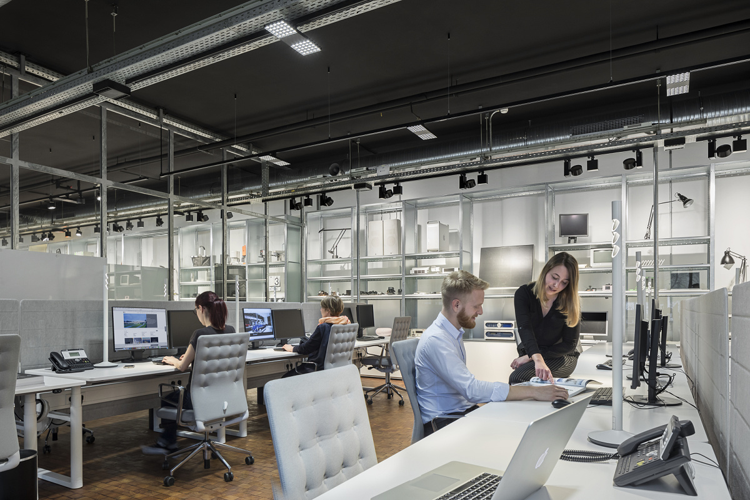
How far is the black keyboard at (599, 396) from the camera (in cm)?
218.4
